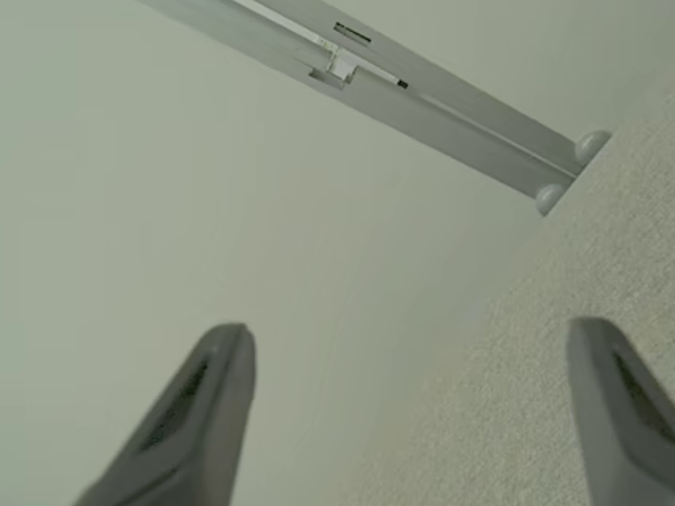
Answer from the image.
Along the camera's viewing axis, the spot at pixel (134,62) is 78 cm out.
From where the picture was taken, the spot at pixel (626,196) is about 37 cm away.
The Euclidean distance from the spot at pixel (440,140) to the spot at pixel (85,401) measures 60 cm.
